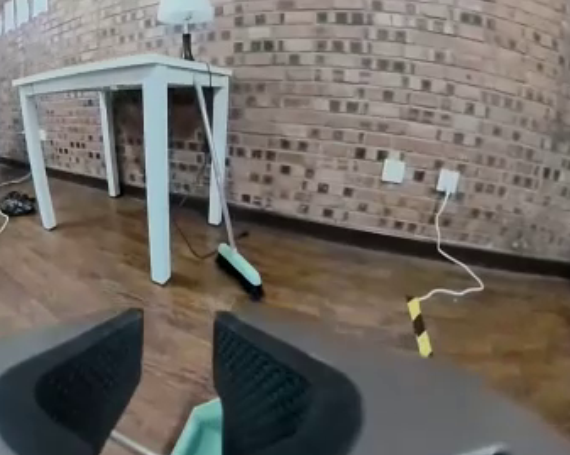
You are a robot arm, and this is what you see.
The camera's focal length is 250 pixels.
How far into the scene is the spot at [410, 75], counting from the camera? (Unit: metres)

Its depth is about 0.921 metres.

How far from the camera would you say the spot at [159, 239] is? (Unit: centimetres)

Depth: 73.7 centimetres.

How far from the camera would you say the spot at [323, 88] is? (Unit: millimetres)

It's 982 millimetres away.

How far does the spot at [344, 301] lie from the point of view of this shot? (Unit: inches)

36.5 inches from the camera.

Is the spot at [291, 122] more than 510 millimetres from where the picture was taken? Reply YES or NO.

YES

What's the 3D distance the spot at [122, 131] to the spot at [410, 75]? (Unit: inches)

Just about 56.6 inches.

